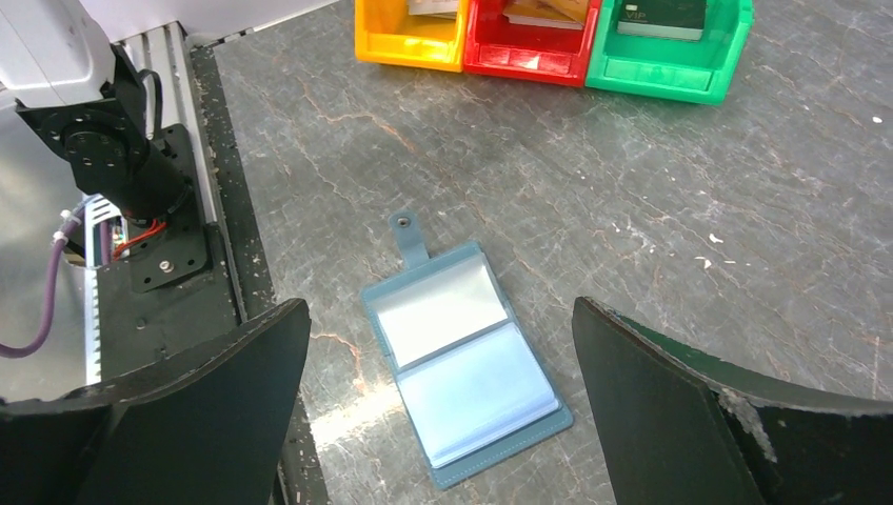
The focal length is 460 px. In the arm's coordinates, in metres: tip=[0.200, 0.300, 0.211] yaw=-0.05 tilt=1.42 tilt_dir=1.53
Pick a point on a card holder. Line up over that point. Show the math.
Card holder: at (484, 405)
Going straight down, the gripper lands at: (469, 419)
Error right in the picture ≈ 0.011 m
Error up in the picture ≈ 0.009 m
Picture right, in the arm's axes = (cos(yaw), sin(yaw)) = (cos(-0.05), sin(-0.05)) = (0.999, -0.050)
Picture up, in the arm's axes = (-sin(yaw), cos(yaw)) = (0.050, 0.999)
Move = error right · picture right + error up · picture up = 0.011 · (0.999, -0.050) + 0.009 · (0.050, 0.999) = (0.011, 0.008) m
Target = tip + move = (0.200, 0.300) + (0.011, 0.008) = (0.211, 0.308) m
Length of the move = √(0.011² + 0.008²) = 0.014 m
Lined up already (within 0.02 m)? 0.014 < 0.02, so yes
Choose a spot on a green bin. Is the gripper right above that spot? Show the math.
Green bin: at (640, 65)
Going straight down, the gripper lands at: (469, 419)
Error right in the picture ≈ 0.165 m
Error up in the picture ≈ 0.292 m
Picture right, in the arm's axes = (cos(yaw), sin(yaw)) = (cos(-0.05), sin(-0.05)) = (0.999, -0.050)
Picture up, in the arm's axes = (-sin(yaw), cos(yaw)) = (0.050, 0.999)
Move = error right · picture right + error up · picture up = 0.165 · (0.999, -0.050) + 0.292 · (0.050, 0.999) = (0.179, 0.283) m
Target = tip + move = (0.200, 0.300) + (0.179, 0.283) = (0.379, 0.583) m
Length of the move = √(0.179² + 0.283²) = 0.335 m
Lined up (within 0.02 m)? 0.335 ≥ 0.02, so no
